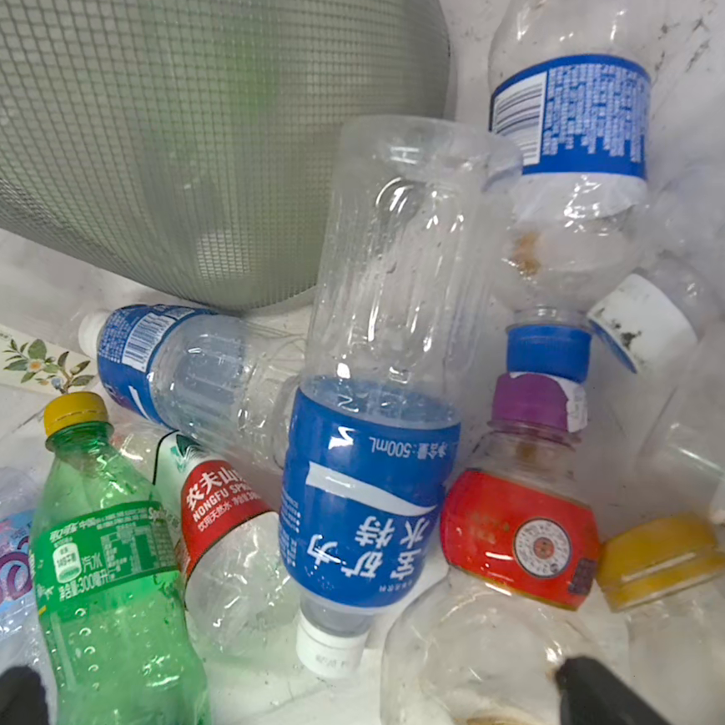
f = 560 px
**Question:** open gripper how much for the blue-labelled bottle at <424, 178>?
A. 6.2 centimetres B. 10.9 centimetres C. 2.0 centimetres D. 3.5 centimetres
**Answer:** A. 6.2 centimetres

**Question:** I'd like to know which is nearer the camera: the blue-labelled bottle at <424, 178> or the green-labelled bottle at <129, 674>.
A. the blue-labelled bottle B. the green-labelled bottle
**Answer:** A. the blue-labelled bottle

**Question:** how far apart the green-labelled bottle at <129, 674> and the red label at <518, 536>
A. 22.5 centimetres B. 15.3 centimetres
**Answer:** B. 15.3 centimetres

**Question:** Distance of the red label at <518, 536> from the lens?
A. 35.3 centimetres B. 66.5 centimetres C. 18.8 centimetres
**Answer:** C. 18.8 centimetres

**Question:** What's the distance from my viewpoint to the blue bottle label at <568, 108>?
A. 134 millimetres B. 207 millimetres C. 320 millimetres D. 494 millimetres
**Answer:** B. 207 millimetres

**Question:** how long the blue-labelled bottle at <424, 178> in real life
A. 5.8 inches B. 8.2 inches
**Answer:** B. 8.2 inches

